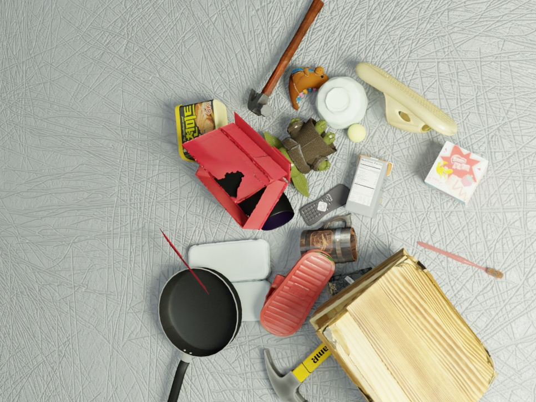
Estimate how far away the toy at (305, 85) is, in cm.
116.4
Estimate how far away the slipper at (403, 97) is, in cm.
107.5
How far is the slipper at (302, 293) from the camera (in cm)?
110.2
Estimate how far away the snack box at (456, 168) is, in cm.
103.5
